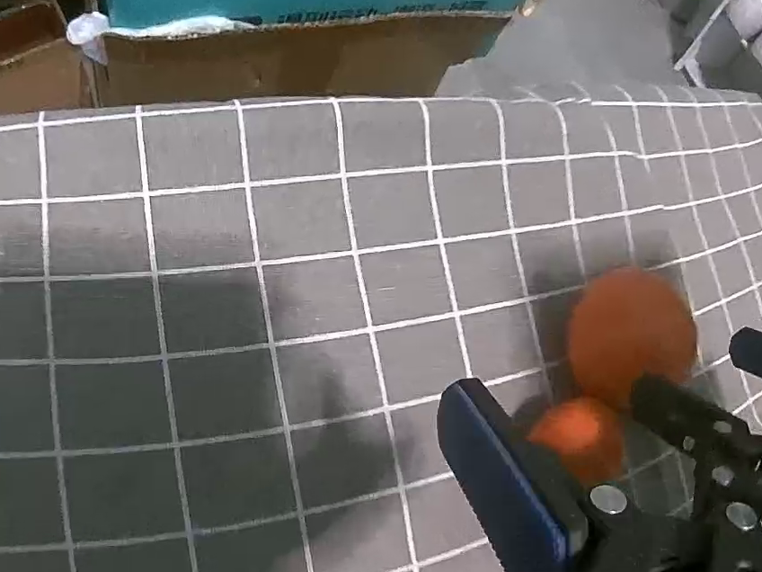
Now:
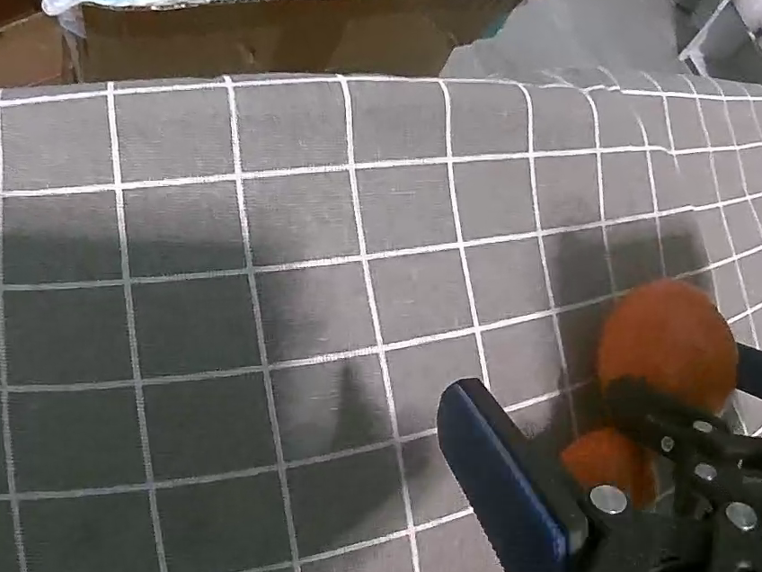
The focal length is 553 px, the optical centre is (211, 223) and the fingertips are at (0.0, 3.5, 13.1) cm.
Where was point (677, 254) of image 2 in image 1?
[651, 252]
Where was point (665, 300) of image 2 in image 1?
[628, 287]
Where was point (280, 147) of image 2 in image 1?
[282, 159]
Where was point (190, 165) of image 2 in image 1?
[206, 175]
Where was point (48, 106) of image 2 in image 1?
[85, 126]
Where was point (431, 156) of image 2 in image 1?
[413, 165]
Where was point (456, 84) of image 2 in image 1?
[435, 103]
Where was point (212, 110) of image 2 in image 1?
[224, 128]
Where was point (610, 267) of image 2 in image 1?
[581, 261]
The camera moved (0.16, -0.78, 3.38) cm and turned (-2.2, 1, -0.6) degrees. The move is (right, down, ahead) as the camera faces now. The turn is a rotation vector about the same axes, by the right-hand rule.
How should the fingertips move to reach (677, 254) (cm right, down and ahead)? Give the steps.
In image 1: (651, 252)
Lens distortion: too large to triangulate
Depth by eye ≈ 20.0 cm
Right of the camera ≈ 23.1 cm
Down from the camera ≈ 1.6 cm
From the fingertips = (right, down, depth) − fingertips = (23.1, 1.6, 20.0) − (0.0, 3.5, 13.1) = (23.1, -1.9, 6.9) cm
Is that point where the fingertips would close? no
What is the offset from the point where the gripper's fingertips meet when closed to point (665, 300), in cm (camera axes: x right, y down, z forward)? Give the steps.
In image 1: (628, 287)
Lens distortion: too large to triangulate
Depth by eye ≈ 14.8 cm
Right of the camera ≈ 16.4 cm
Down from the camera ≈ 2.8 cm
From the fingertips = (right, down, depth) − fingertips = (16.4, 2.8, 14.8) − (0.0, 3.5, 13.1) = (16.4, -0.7, 1.7) cm
Is that point where the fingertips would close? no
